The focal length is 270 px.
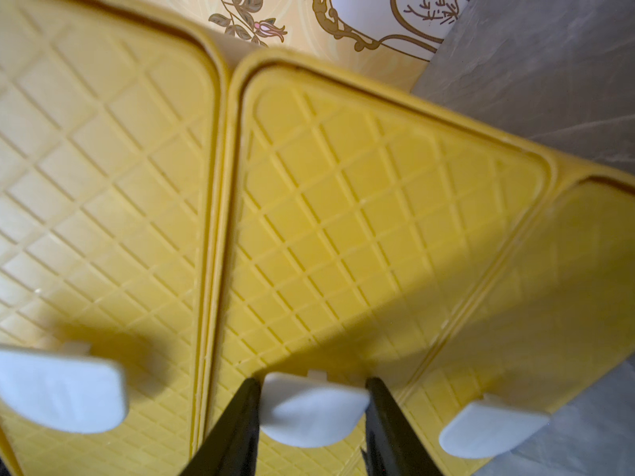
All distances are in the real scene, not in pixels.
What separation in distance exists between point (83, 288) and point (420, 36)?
36.8 cm

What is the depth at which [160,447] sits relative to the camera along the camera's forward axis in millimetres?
110

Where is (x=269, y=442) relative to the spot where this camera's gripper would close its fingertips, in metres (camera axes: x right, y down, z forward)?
(-0.017, 0.027, 0.014)

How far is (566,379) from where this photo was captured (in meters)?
0.10

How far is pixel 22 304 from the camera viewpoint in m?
0.07

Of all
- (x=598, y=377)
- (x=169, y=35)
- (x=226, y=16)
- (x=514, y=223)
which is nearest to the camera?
(x=169, y=35)

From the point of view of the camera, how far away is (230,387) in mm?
93

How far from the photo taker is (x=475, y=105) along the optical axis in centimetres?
21.0

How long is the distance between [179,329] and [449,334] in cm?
8.2

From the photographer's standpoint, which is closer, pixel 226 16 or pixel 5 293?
pixel 5 293

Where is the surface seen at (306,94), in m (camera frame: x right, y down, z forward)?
(-0.002, -0.025, 0.051)

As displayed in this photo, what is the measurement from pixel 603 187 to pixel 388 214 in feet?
0.16

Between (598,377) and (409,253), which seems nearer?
(409,253)

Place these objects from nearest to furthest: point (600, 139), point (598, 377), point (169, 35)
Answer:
point (169, 35) → point (598, 377) → point (600, 139)

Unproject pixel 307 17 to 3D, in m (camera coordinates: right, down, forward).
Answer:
(-0.012, -0.238, 0.309)

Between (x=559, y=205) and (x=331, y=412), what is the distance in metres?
0.08

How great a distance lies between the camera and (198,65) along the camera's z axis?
0.155 feet

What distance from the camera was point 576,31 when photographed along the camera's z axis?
0.487 ft

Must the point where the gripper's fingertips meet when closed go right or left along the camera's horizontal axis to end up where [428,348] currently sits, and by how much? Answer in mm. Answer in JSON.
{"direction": "right", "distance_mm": 39}

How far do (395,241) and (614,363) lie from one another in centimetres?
9.8

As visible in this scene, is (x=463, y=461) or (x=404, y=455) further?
(x=463, y=461)

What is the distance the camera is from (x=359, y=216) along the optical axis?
64 millimetres

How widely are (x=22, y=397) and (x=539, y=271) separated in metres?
0.15

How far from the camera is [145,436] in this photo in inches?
4.14

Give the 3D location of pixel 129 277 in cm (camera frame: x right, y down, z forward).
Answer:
(-4.9, 1.0, 6.8)

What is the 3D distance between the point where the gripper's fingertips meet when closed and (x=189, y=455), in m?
0.07

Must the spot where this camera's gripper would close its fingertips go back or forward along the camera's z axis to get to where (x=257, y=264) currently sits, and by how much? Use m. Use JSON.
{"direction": "back", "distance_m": 0.026}
